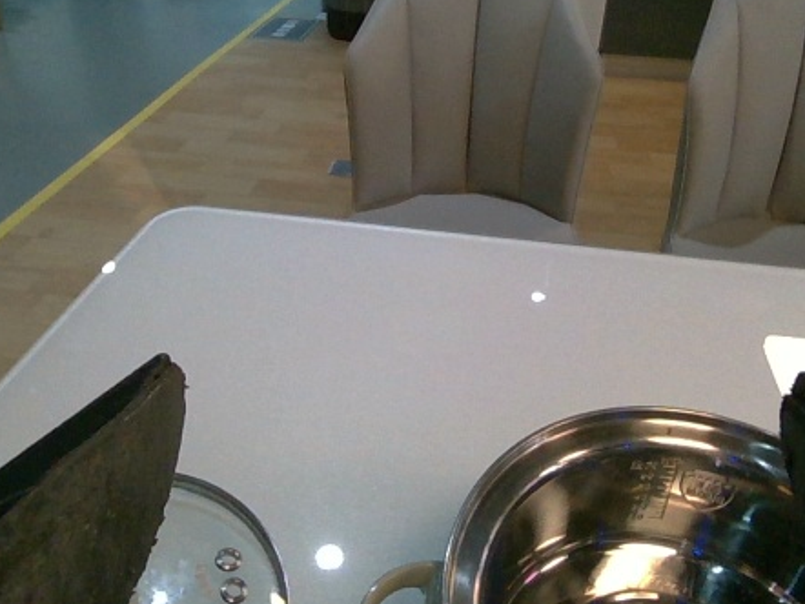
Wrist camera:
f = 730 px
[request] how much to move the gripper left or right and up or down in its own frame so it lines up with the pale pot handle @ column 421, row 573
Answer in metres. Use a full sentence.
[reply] To center the pale pot handle @ column 421, row 573 on the tool axis, the gripper moves 0.005 m left and 0.237 m down.
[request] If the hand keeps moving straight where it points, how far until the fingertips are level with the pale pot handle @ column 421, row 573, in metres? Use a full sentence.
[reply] The approach depth from the fingertips to the pale pot handle @ column 421, row 573 is about 0.136 m.
